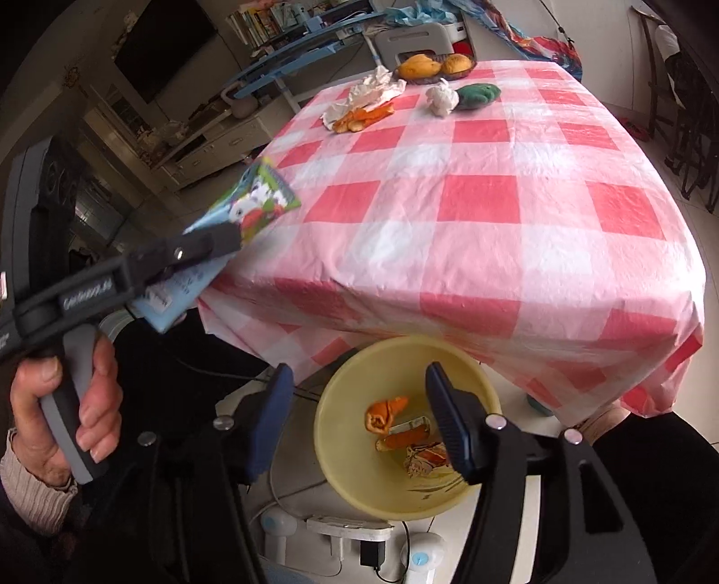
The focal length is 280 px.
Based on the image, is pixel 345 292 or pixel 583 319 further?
pixel 345 292

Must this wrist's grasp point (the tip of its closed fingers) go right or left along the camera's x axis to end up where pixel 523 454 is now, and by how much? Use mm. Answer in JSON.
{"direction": "right", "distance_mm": 44}

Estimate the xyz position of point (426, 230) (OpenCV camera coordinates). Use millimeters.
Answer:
(43, -45, 170)

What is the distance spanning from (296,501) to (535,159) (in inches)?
27.51

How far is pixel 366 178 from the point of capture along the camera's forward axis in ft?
0.749

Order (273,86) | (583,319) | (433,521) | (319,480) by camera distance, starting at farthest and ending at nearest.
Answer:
(273,86), (319,480), (433,521), (583,319)

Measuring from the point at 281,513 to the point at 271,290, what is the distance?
554mm

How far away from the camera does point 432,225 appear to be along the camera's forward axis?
170 mm

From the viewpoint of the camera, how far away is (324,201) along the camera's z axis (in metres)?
0.232

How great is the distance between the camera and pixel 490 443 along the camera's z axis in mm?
68

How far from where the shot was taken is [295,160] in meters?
0.309

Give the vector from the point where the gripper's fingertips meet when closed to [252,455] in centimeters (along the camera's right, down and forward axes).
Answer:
(-3.2, 0.8, -6.3)

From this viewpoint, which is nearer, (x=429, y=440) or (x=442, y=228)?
(x=442, y=228)

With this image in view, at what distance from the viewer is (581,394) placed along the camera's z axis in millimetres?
206

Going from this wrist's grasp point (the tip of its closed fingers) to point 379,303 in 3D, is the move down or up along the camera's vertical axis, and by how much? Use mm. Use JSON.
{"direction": "up", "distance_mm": 35}

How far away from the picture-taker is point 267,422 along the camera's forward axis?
0.083 meters

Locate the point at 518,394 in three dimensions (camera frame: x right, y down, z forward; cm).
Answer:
(30.4, 17.8, 44.4)

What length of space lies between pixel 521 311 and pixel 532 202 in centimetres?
7.9

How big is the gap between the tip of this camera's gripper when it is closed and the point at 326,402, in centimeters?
21.5

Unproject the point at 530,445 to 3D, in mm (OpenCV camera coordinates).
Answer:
(53, 45, 65)

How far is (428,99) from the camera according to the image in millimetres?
267

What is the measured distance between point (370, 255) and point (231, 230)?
0.286 ft

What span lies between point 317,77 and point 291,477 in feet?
6.086

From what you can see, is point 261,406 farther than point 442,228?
No

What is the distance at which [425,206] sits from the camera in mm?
182

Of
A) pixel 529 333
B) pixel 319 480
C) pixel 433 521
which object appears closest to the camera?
pixel 529 333

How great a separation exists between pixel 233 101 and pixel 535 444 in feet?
5.953
